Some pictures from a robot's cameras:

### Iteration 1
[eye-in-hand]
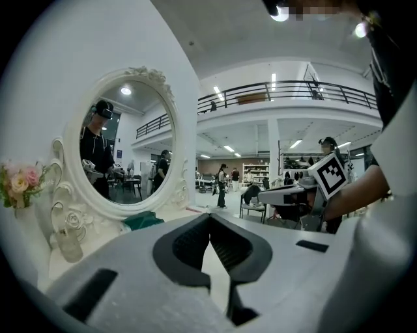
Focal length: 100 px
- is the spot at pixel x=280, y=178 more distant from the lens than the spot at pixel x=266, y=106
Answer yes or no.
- No.
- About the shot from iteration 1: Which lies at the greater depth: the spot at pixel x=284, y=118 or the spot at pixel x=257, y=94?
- The spot at pixel x=257, y=94.
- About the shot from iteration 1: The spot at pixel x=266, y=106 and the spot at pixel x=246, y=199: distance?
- Approximately 7.5 ft.

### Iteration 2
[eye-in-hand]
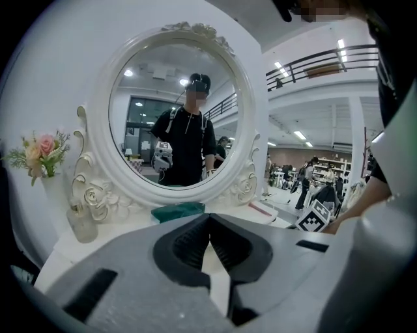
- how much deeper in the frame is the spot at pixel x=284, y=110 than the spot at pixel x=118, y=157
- Approximately 5.9 ft.
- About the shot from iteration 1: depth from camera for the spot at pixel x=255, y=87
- Approximately 8.1 ft.
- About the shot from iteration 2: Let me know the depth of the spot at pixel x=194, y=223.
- Approximately 0.3 ft.
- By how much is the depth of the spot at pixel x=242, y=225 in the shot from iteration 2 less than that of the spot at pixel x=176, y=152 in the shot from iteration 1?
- 1.6 ft.
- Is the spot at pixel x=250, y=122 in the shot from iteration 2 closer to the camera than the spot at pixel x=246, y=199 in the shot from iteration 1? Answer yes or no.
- Yes.
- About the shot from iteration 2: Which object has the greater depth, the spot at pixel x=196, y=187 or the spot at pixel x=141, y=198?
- The spot at pixel x=196, y=187.
